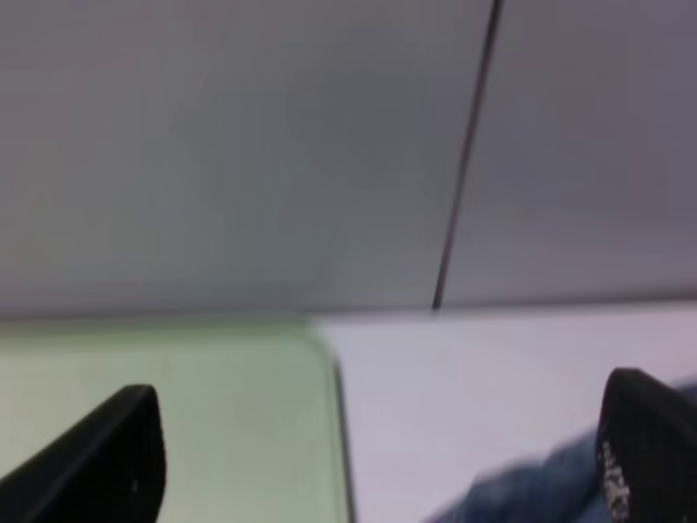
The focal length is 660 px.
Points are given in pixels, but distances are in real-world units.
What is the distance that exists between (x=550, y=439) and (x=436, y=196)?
0.508 feet

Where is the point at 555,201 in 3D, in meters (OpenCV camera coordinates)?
(0.129, -0.037, 0.415)

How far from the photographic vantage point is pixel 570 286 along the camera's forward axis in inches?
17.91

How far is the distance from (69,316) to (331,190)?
0.607ft

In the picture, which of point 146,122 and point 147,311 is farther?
point 147,311

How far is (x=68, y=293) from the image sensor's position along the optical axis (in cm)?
42.2

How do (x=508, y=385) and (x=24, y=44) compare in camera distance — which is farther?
(x=508, y=385)

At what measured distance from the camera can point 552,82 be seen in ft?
1.160

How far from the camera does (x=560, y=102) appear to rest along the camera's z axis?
0.363 m

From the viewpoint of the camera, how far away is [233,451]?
36.2 centimetres

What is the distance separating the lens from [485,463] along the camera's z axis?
14.35 inches

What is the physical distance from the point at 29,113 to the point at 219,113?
9.4cm

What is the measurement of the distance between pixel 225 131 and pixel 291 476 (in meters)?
0.188

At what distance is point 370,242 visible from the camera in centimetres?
42.4

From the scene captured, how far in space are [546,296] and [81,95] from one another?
0.315 metres

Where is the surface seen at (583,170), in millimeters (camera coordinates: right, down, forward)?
(140, -54, 400)

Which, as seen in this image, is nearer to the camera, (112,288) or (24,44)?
(24,44)

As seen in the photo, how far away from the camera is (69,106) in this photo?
0.338 m

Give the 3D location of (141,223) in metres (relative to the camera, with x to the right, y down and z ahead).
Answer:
(-0.124, -0.022, 0.397)

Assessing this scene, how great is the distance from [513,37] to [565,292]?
19.5 centimetres

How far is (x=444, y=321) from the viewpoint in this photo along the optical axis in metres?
0.437
